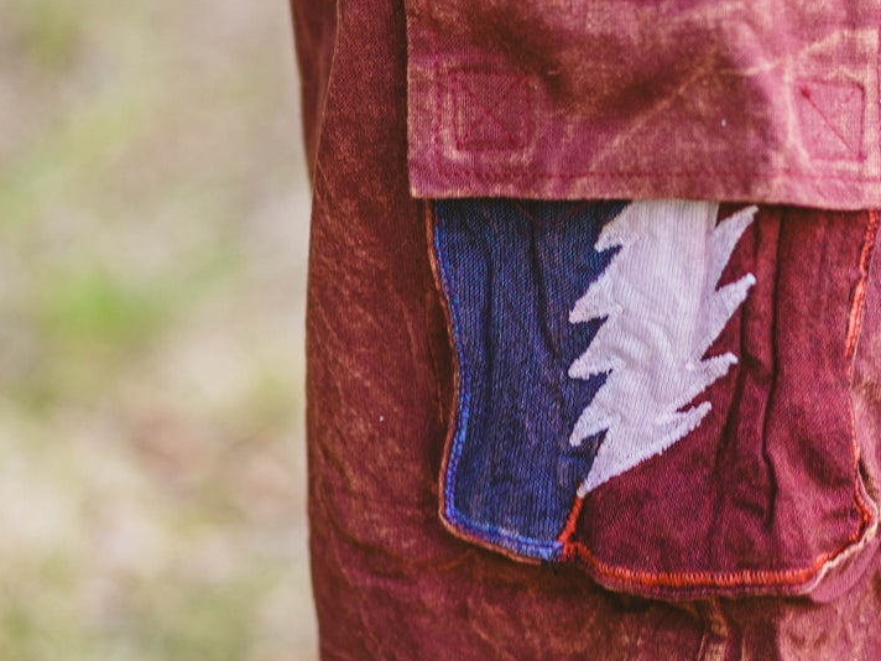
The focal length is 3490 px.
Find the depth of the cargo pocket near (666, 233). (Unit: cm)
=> 83.9 centimeters
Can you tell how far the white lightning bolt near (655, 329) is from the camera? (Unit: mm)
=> 838 millimeters
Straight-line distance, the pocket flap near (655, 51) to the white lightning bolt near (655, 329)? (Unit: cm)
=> 6.8 centimeters
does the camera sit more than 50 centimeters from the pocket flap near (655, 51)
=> yes
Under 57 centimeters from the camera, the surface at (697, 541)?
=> no
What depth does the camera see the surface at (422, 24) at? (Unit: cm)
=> 85.2 centimeters
